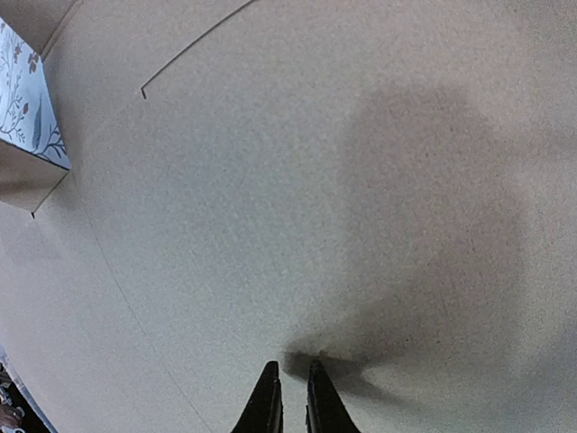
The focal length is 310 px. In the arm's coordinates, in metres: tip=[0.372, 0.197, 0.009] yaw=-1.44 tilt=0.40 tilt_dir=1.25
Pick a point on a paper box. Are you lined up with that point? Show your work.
Paper box: pixel (34, 162)
Going straight down, the gripper lands at: (297, 366)
Error right in the image ≈ -0.119 m
Error up in the image ≈ 0.073 m
Image right, in the arm's axes = (cos(yaw), sin(yaw)) = (cos(-1.44), sin(-1.44)) = (0.130, -0.991)
Image up, in the arm's axes = (-sin(yaw), cos(yaw)) = (0.991, 0.130)
Move = error right · image right + error up · image up = -0.119 · (0.130, -0.991) + 0.073 · (0.991, 0.130) = (0.057, 0.127) m
Goal = tip + move = (0.372, 0.197) + (0.057, 0.127) = (0.429, 0.324) m
Distance to move = √(0.057² + 0.127²) = 0.139 m
Lined up (within 0.02 m)? 0.139 ≥ 0.02, so no
